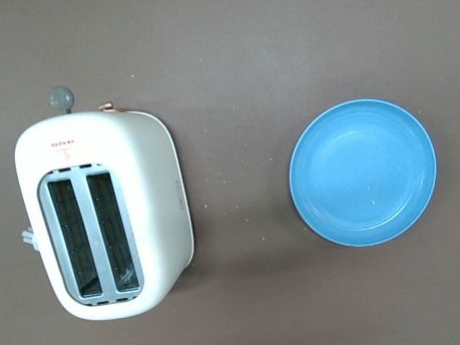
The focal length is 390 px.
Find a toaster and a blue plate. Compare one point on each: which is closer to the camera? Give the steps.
Toaster: at (100, 177), depth ≈ 41.2 cm
Blue plate: at (364, 161), depth ≈ 53.8 cm
Comparison: 41.2 < 53.8
Closer: toaster
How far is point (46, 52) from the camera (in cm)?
51.0
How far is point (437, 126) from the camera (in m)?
0.530
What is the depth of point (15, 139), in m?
0.538
